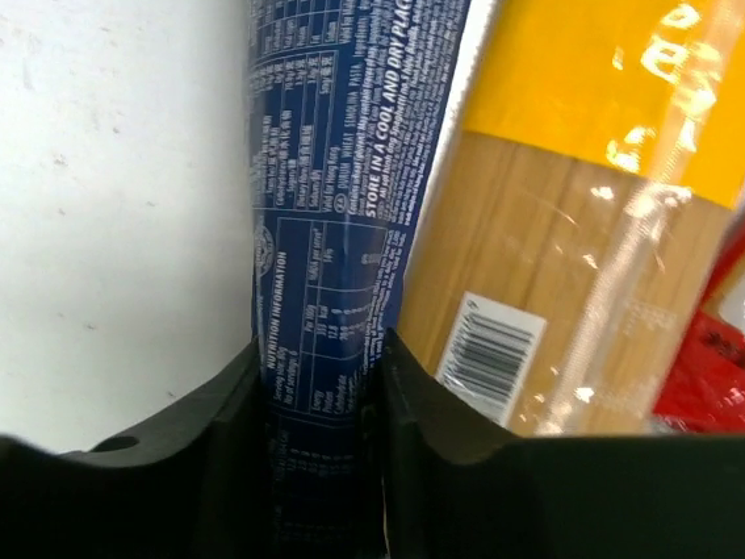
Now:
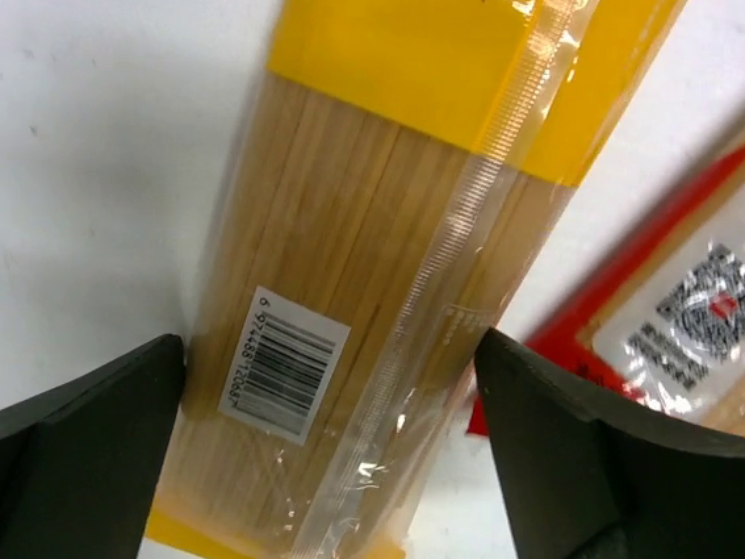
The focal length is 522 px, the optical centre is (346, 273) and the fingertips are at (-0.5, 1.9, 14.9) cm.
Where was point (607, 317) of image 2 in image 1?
[729, 291]
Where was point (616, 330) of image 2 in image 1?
[740, 300]
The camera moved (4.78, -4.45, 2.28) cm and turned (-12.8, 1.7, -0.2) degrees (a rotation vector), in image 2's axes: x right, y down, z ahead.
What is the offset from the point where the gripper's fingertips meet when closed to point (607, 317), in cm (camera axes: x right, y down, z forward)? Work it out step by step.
Match in image 1: (729, 291)
Lens distortion: small
Corrected for the turn = (729, 291) rotated by (12.8, -1.7, 0.2) degrees = (712, 175)
Shift in y = 175 − 317 = -142 px
Pixels from centre = 175 − 273 = -98 px
Depth = (focal length × move down − pixels from centre × move ahead) ÷ shift = (522 × (-4.45) − (-98) × 2.28) ÷ (-142) = (-2322.9 − (-223.44)) ÷ (-142) = -2099.46 ÷ (-142) = 14.8 cm
Right of the camera = (x − centre x) × depth ÷ focal length = (607 − 346) × 14.8 ÷ 522 = 7.4 cm
Down from the camera = (y − centre y) × depth ÷ focal length = (317 − 273) × 14.8 ÷ 522 = 1.2 cm
From the fingertips = (right, down, depth) − fingertips = (7.4, 1.2, 14.8) − (-0.5, 1.9, 14.9) = (7.9, -0.7, -0.1) cm
Between the fingers? no
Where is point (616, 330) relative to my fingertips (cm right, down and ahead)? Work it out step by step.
Match in image 1: (740, 300)
Lens distortion: small
Corrected for the turn = (740, 300) rotated by (12.8, -1.7, 0.2) degrees = (721, 185)
Shift in y = 185 − 330 = -145 px
Pixels from centre = 185 − 273 = -88 px
Depth = (focal length × move down − pixels from centre × move ahead) ÷ shift = (522 × (-4.45) − (-88) × 2.28) ÷ (-145) = (-2322.9 − (-200.64)) ÷ (-145) = -2122.26 ÷ (-145) = 14.6 cm
Right of the camera = (x − centre x) × depth ÷ focal length = (616 − 346) × 14.6 ÷ 522 = 7.6 cm
Down from the camera = (y − centre y) × depth ÷ focal length = (330 − 273) × 14.6 ÷ 522 = 1.6 cm
From the fingertips = (right, down, depth) − fingertips = (7.6, 1.6, 14.6) − (-0.5, 1.9, 14.9) = (8.1, -0.3, -0.3) cm
Between the fingers? no
